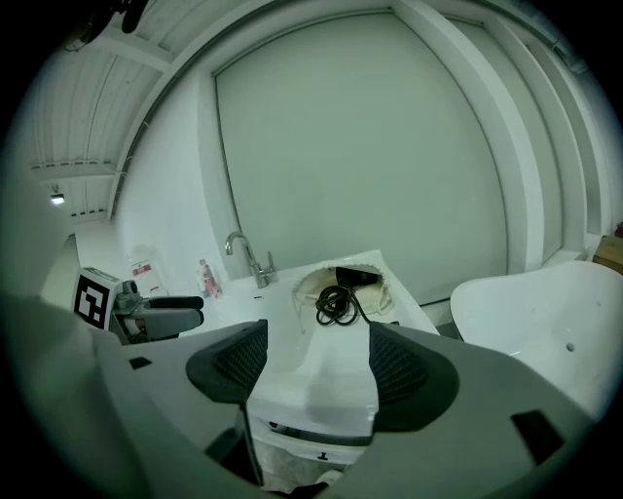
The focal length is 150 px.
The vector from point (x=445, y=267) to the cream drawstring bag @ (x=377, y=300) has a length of 24.1 in.
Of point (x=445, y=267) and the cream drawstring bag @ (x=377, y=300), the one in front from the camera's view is the cream drawstring bag @ (x=377, y=300).
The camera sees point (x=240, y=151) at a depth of 28.7 in.
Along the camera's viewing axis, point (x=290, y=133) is 25.4 in out.
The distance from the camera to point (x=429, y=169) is 20.8 in.
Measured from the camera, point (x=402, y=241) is 24.5 in away.
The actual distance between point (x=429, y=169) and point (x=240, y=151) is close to 39.8 in.
